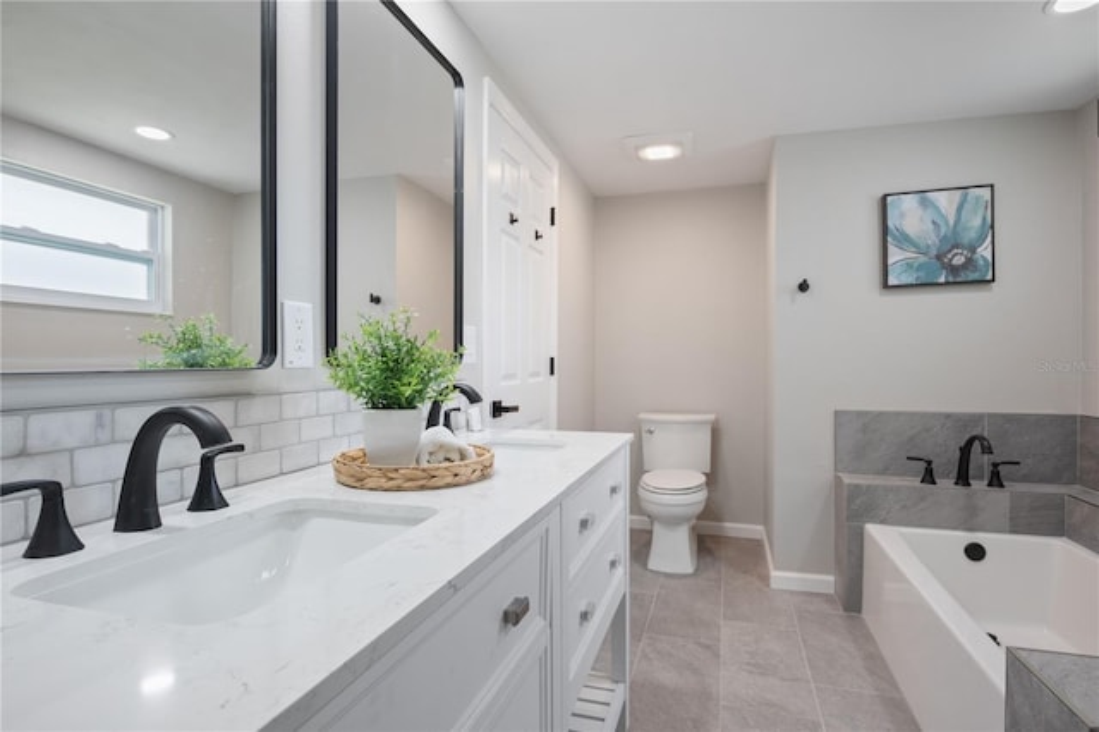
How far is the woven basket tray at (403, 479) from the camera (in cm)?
104.5
